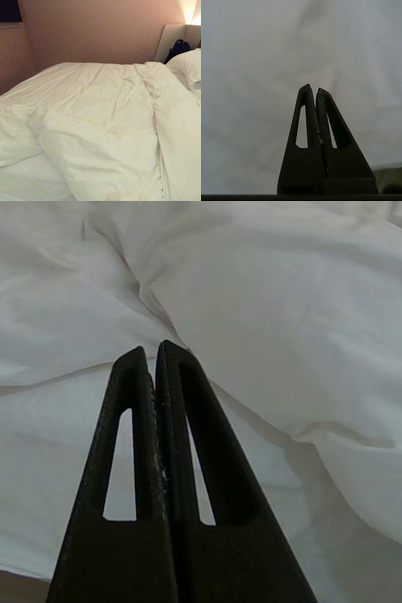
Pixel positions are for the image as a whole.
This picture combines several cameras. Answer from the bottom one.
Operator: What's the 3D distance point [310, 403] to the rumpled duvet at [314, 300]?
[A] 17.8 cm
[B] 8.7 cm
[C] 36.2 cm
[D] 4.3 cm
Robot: [B] 8.7 cm
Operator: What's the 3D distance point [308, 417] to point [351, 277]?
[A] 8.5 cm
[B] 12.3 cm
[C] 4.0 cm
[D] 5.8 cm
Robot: [B] 12.3 cm
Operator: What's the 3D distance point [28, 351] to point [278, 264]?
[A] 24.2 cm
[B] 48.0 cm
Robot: [A] 24.2 cm
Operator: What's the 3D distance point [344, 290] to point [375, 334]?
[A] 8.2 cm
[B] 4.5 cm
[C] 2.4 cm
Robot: [B] 4.5 cm
